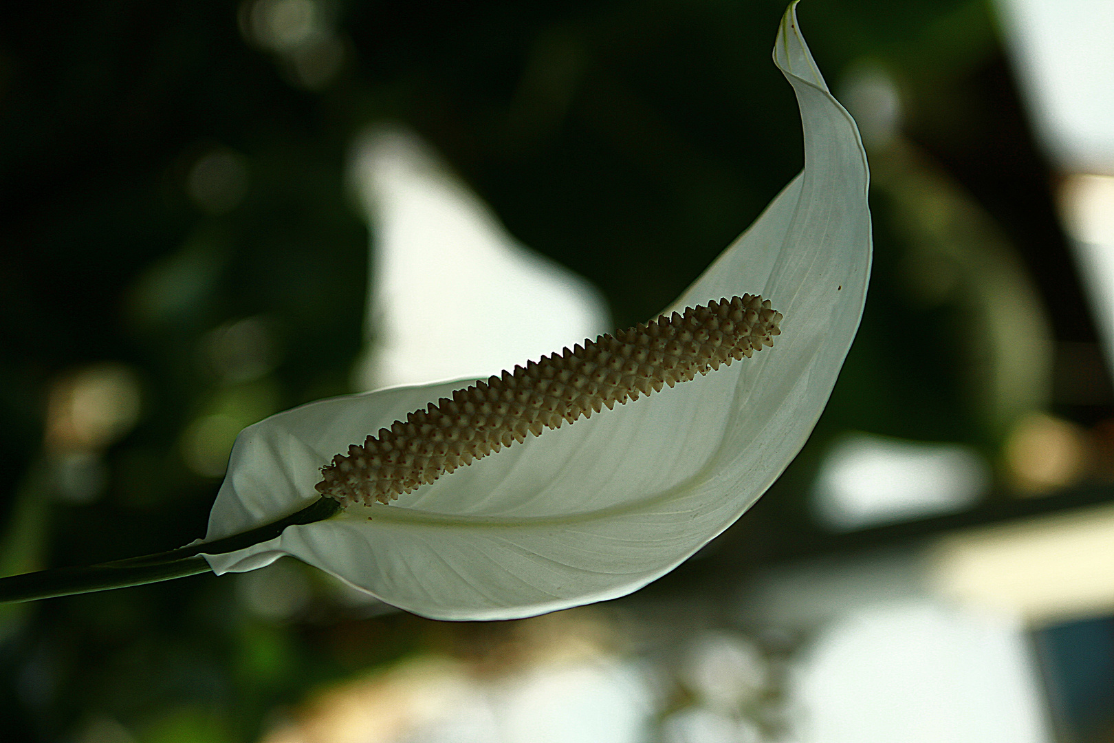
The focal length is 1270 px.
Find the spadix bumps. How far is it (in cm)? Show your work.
Location: (547, 397)
Endpoints: (316, 488), (774, 311)
Apparent span = sqrt((774 - 316)^2 + (488 - 311)^2) = 491 px
Physical span: about 5.3 cm
Depth = focal length * physical span / apparent span = 1270 * 5.3 / 491 = 13.7 cm
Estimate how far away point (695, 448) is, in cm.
14.2
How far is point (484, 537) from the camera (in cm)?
14.0
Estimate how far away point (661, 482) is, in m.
0.142
